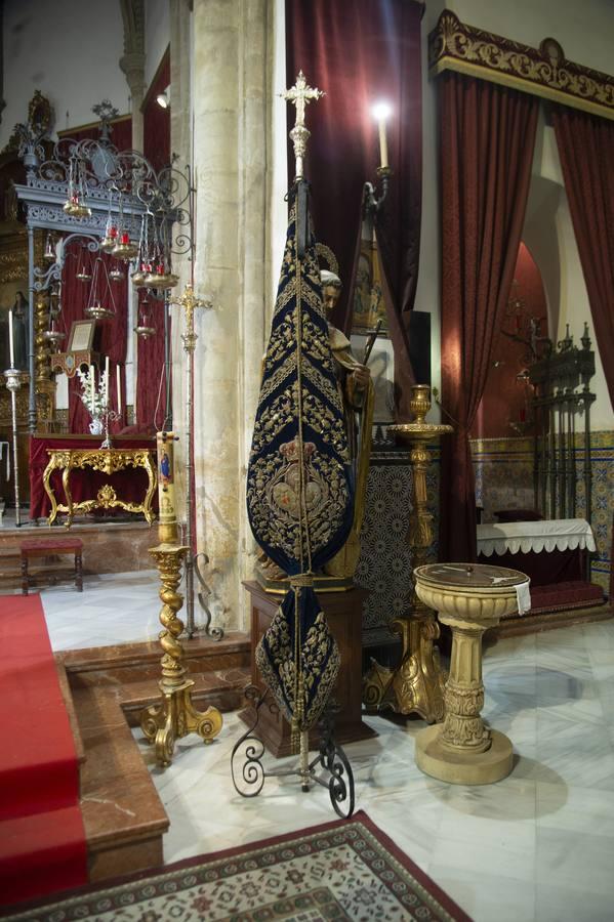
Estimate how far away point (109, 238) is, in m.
5.039
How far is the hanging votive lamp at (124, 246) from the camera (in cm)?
473.8
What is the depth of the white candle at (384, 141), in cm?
377.9
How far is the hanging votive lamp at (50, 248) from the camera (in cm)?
867.2
